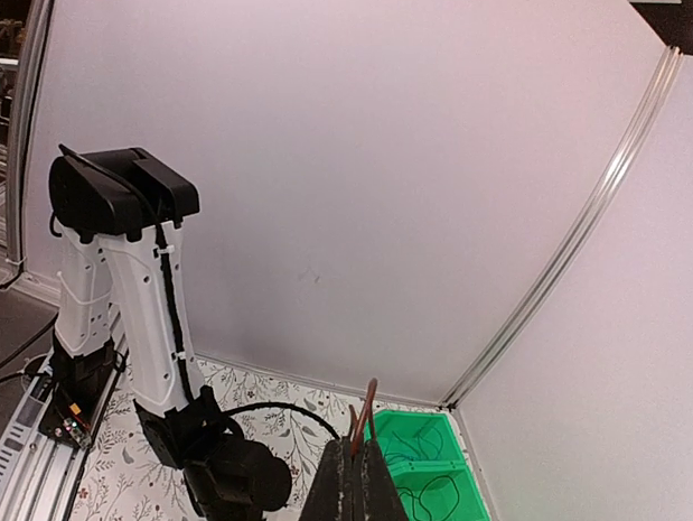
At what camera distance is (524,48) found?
1.642ft

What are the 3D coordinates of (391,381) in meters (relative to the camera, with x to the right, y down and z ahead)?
(0.102, 0.274, 0.834)

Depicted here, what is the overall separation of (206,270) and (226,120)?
0.267 meters

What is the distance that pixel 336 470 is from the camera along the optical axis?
0.076 meters

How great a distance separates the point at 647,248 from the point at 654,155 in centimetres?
18.5

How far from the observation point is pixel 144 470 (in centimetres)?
43.3

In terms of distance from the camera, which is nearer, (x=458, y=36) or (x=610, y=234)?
(x=458, y=36)

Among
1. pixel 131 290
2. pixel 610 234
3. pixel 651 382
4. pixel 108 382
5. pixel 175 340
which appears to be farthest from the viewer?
pixel 610 234

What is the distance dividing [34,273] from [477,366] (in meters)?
0.989

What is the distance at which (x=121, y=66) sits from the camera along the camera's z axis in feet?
1.495

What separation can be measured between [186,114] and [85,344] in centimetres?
35.4

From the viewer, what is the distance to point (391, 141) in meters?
0.566

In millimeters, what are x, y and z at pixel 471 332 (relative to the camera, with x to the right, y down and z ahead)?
(270, 155, 785)

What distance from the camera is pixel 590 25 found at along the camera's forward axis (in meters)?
0.477

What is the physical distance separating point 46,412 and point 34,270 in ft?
1.115

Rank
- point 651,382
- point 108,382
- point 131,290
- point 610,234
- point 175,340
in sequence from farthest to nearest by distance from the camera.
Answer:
point 610,234 > point 108,382 > point 651,382 > point 175,340 > point 131,290

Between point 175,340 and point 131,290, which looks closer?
point 131,290

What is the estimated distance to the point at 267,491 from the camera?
310mm

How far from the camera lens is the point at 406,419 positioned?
66.1 cm

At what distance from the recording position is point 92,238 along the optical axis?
309 mm

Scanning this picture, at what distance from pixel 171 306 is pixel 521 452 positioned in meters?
0.686

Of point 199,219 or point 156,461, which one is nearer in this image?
point 156,461

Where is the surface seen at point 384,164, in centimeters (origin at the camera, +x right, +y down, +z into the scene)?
(6.0, -15.1, 58.4)
